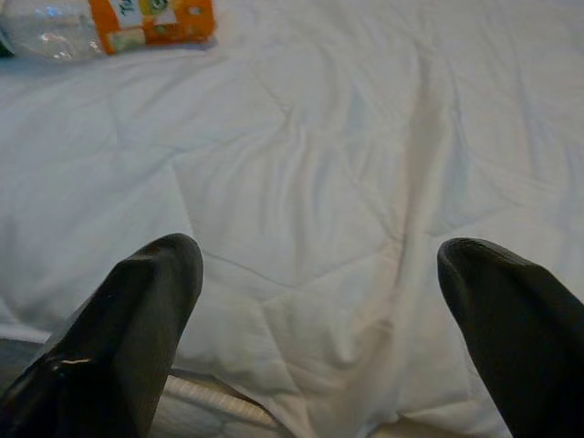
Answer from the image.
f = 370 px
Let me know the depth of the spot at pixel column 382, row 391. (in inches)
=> 8.1 inches
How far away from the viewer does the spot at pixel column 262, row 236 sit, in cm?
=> 23.5 centimetres
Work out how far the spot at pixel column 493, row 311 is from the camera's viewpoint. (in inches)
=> 3.1 inches
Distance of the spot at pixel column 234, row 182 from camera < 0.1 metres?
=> no
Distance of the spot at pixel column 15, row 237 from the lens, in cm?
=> 23.0 centimetres
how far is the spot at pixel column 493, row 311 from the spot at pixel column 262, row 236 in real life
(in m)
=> 0.168 metres
